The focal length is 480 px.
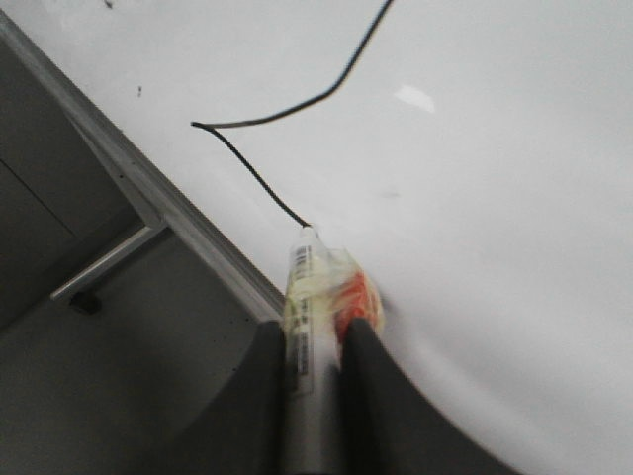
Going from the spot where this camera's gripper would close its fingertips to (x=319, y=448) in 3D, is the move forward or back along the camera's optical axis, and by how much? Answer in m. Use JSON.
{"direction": "back", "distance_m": 0.038}

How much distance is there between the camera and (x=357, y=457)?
8.5 centimetres

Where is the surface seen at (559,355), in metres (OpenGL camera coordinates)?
(0.074, -0.040, -0.150)

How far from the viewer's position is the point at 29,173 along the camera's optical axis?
947 millimetres

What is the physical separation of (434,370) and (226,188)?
12.4cm

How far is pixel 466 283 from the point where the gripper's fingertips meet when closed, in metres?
0.070

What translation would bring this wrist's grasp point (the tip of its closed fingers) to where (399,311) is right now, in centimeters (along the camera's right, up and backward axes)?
(2.9, 0.0, -6.7)

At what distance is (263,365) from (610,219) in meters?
0.108

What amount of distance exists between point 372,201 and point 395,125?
3.0 centimetres

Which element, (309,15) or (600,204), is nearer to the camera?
(600,204)

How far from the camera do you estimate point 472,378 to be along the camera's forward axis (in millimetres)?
169

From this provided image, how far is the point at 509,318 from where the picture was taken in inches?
6.24

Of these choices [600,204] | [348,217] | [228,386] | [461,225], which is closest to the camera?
[228,386]

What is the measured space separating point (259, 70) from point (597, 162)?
0.142 m

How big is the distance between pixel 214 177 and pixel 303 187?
55mm

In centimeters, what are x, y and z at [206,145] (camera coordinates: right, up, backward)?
(-5.6, 4.0, -23.9)

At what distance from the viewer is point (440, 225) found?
169mm

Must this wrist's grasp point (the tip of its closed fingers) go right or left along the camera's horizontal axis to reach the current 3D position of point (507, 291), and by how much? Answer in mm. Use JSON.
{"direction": "right", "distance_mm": 60}

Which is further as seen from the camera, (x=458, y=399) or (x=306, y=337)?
(x=458, y=399)

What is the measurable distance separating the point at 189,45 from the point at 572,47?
176mm

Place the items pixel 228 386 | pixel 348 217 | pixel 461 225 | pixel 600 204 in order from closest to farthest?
pixel 228 386 < pixel 600 204 < pixel 461 225 < pixel 348 217

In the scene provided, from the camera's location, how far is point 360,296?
13.2 cm

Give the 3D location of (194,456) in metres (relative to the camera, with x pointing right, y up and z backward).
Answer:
(-0.017, -0.030, -0.064)

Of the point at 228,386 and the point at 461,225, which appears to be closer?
the point at 228,386

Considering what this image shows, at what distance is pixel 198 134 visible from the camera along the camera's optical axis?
24.3 cm

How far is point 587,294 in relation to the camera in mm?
144

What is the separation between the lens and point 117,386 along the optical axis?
3.246ft
